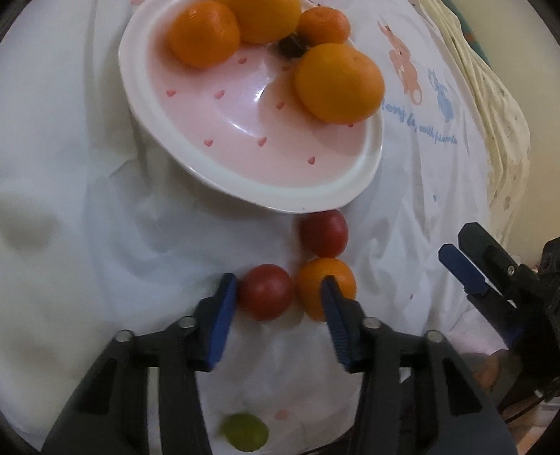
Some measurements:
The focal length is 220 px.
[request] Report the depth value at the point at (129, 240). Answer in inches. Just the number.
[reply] 3.4
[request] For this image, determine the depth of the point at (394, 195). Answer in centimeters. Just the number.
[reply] 19.0
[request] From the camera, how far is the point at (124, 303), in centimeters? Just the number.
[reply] 8.1
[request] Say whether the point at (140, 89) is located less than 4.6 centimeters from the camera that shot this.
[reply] No
